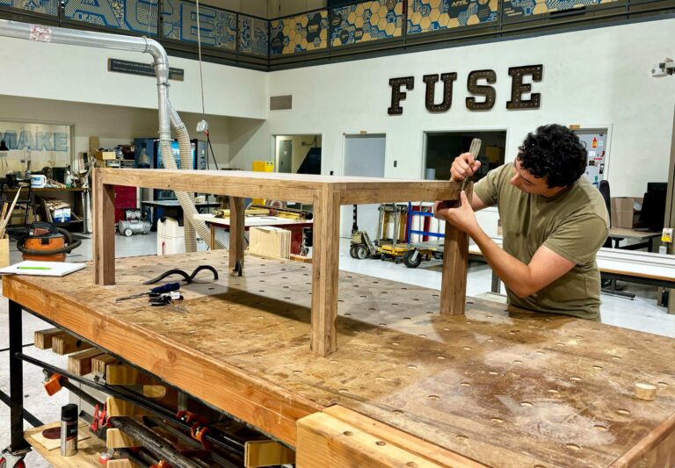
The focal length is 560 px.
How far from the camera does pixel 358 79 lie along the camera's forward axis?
393 inches

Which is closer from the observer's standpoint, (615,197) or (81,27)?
(615,197)

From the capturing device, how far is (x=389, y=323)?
1540 mm

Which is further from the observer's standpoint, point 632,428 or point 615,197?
point 615,197

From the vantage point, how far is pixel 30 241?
2.46 meters

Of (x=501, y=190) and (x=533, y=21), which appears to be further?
(x=533, y=21)

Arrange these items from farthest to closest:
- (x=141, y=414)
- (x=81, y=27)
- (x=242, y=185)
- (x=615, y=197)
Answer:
(x=81, y=27)
(x=615, y=197)
(x=141, y=414)
(x=242, y=185)

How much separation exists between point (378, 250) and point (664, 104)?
13.4 ft

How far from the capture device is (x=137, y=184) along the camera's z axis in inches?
68.6

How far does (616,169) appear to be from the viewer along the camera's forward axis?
7.18 m

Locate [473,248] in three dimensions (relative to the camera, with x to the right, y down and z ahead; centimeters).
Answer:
(109, 11, 448)

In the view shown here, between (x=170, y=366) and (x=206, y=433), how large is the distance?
400mm

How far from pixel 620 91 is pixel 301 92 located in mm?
5841

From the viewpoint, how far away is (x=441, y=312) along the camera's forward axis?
1.67 meters

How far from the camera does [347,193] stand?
48.6 inches

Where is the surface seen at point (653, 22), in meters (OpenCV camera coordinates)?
(3.87, -2.59, 6.82)

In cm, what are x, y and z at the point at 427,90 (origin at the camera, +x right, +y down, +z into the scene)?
(146, -233, 902)

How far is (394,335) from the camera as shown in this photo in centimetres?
142

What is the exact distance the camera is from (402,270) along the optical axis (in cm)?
747

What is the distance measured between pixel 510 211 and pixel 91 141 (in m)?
10.3

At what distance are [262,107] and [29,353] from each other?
856 cm

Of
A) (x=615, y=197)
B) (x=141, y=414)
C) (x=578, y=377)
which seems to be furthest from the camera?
(x=615, y=197)

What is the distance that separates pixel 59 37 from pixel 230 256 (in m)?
2.63
